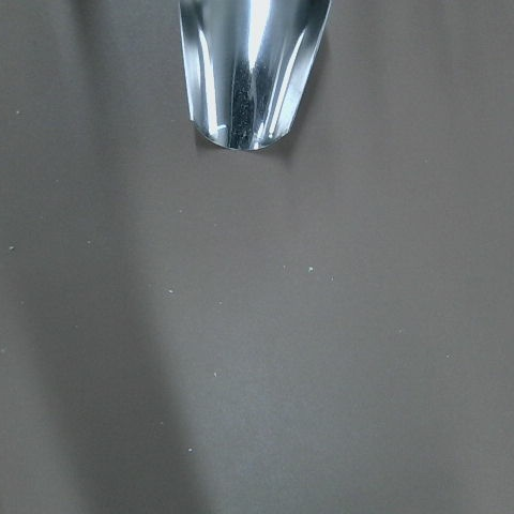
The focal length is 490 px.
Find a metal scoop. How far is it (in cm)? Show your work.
Location: (248, 48)
Endpoints: (185, 74), (307, 74)
Size in the image = 307 - 185 = 122 px
True size ~ 8.0 cm
Distance = focal length * true size / size in the image = 490 * 8.0 / 122 = 32.1 cm
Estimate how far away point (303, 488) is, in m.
0.37
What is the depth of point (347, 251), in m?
0.36
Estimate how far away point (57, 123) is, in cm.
34.8
